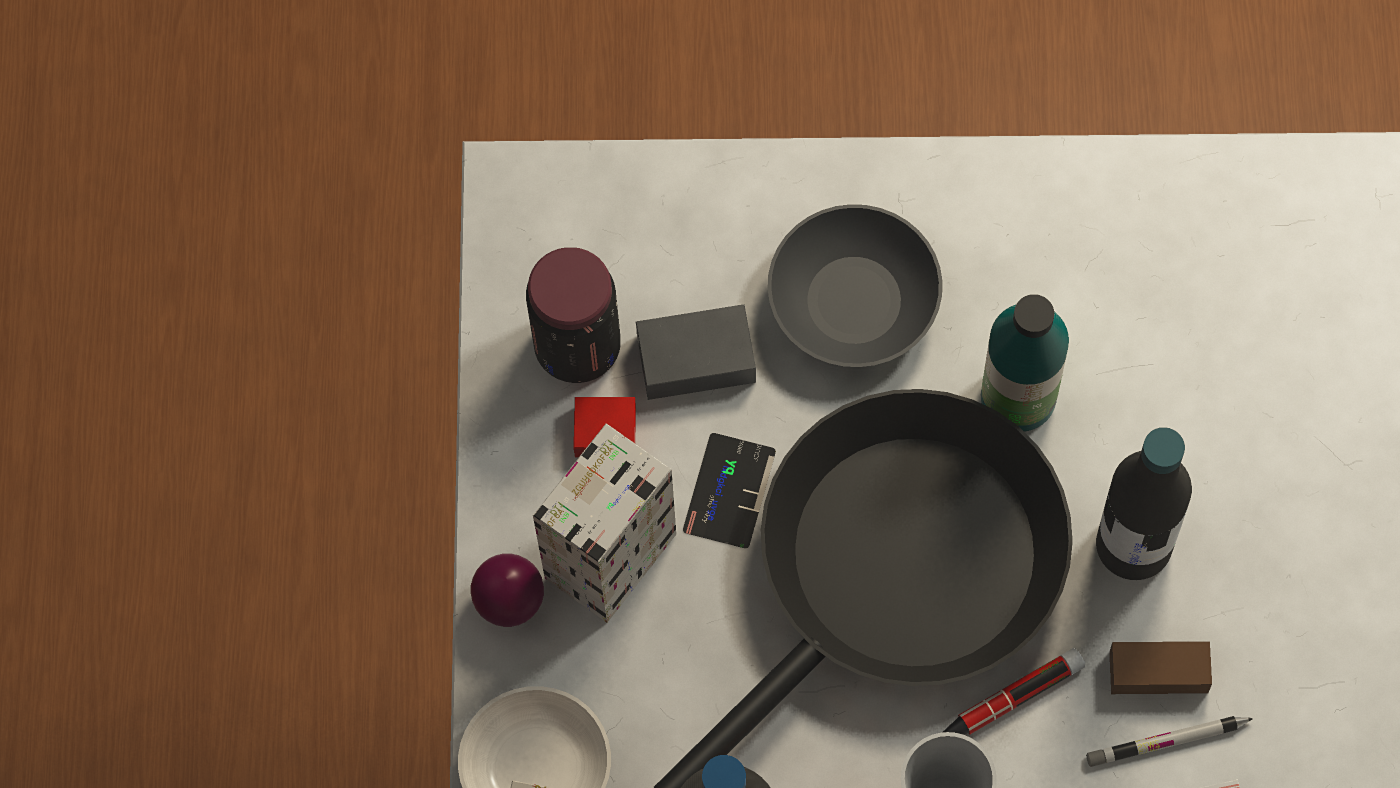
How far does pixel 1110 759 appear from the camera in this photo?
2.840 meters

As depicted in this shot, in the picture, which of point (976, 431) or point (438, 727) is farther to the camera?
point (438, 727)

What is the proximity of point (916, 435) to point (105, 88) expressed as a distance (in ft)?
4.604

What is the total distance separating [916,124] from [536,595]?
126.6 centimetres

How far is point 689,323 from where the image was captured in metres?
2.940

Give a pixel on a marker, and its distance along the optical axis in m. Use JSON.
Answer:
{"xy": [1017, 693], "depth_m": 2.850}

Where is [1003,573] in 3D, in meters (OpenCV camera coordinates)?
(0.236, 0.140, 2.896)

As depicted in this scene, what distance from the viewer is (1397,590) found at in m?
2.891

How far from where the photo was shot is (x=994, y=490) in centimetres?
292.0

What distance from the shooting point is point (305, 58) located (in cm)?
402.7

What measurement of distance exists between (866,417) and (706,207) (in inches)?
9.10

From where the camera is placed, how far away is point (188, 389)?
3.899 meters

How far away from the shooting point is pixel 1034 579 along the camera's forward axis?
2889mm

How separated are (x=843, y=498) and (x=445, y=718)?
96.3 centimetres

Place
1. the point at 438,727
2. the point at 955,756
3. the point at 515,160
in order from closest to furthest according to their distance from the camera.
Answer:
1. the point at 955,756
2. the point at 515,160
3. the point at 438,727

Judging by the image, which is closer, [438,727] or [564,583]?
[564,583]

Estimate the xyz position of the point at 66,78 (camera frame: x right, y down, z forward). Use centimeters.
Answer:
(-68.5, -34.1, 402.3)

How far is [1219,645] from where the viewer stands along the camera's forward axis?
9.442ft

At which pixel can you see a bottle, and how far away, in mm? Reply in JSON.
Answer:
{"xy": [1145, 508], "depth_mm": 2753}
